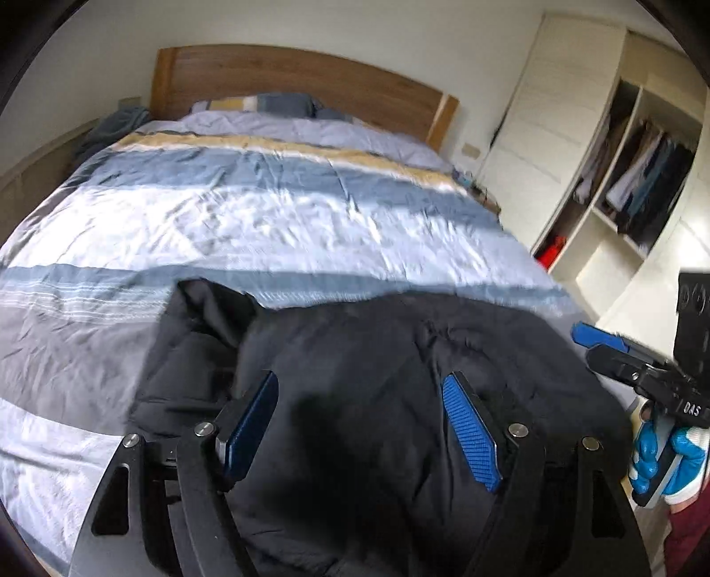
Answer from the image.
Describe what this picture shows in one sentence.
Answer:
A gripper with blue pads is in front of a dark, puffy piece of fabric on a striped bed, with an open wardrobe to the right and a gloved hand holding a second gripper.
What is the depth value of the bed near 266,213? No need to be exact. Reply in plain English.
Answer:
Around 53 cm.
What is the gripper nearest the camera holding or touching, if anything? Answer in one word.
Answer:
Fabric
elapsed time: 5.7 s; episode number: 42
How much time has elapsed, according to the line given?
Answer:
The elapsed time is 5.7 s.
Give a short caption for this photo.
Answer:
Grippers and black fabric by a striped bed
